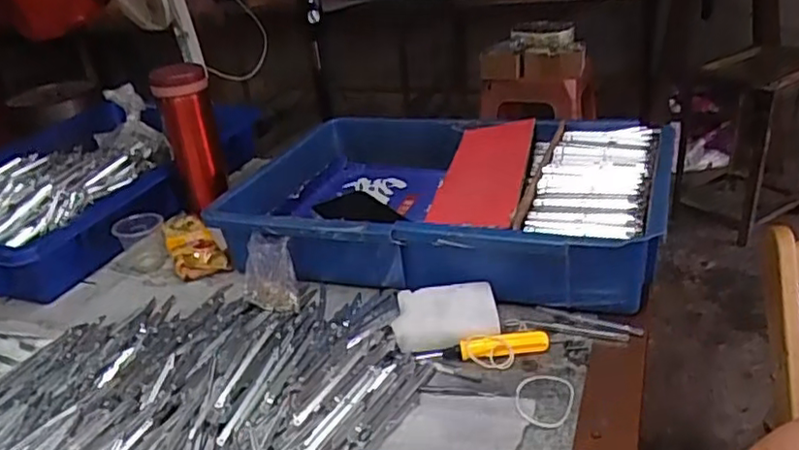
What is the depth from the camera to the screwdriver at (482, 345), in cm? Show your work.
Edge pixels: (415, 357), (550, 339)
True size across the view ~ 10.9 cm
Apparent size = sqrt((550 - 415)**2 + (357 - 339)**2) = 136 px
Focal length ~ 650 px
Distance = focal length * true size / apparent size = 650 * 10.9 / 136 = 52.1 cm
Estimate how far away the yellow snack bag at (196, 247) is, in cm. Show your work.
Edge pixels: (182, 213), (200, 278)
True size across the view ~ 7.5 cm
Apparent size = sqrt((200 - 182)**2 + (278 - 213)**2) = 67 px
Distance = focal length * true size / apparent size = 650 * 7.5 / 67 = 72.8 cm
